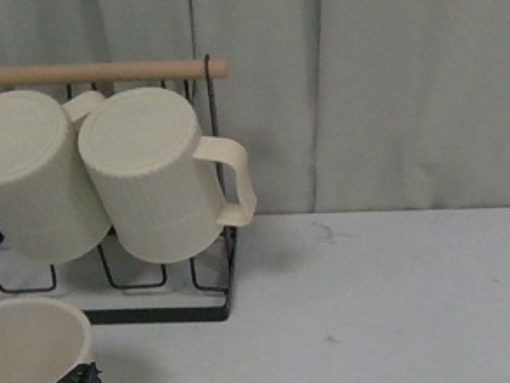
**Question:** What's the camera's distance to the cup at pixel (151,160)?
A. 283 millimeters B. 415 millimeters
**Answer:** B

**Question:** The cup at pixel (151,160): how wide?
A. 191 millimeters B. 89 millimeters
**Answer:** B

